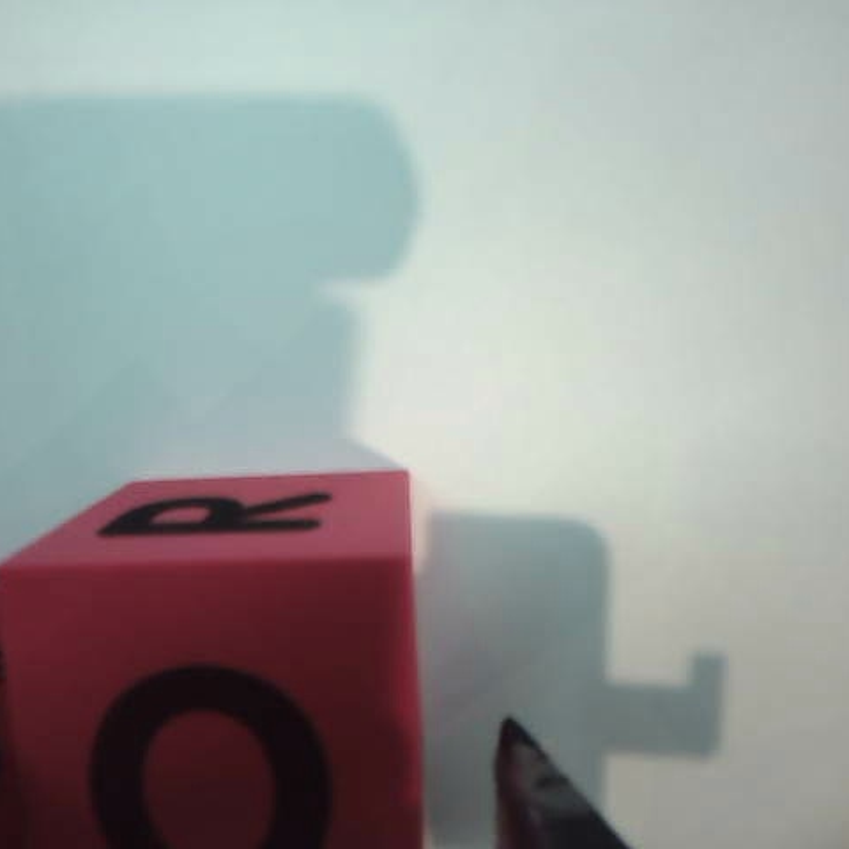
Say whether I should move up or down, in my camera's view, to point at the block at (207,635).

Up.

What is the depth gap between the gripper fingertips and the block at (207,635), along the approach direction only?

0.5 centimetres.

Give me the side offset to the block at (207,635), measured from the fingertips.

Left: 0.4 centimetres.

